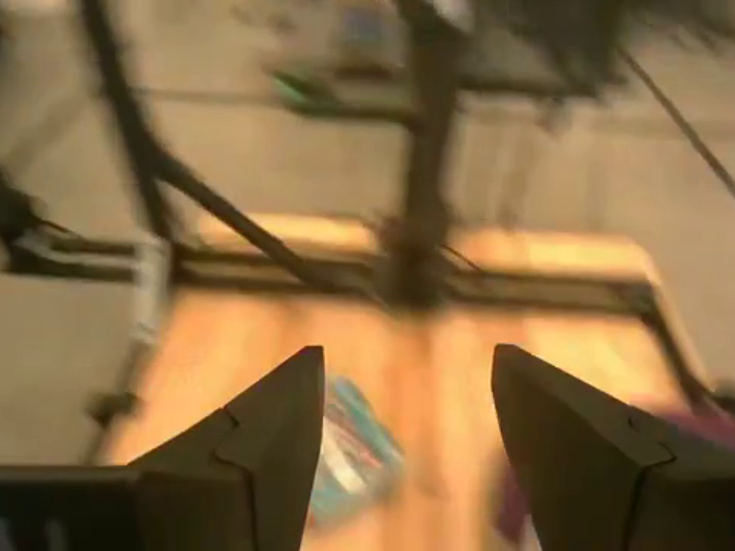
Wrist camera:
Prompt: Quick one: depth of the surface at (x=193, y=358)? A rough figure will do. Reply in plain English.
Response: Approximately 68 centimeters.

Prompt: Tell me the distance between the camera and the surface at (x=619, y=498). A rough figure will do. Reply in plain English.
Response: I'd say 6 centimeters.

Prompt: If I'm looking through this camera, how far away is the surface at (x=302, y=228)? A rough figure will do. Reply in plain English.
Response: The surface at (x=302, y=228) sits about 89 centimeters away.

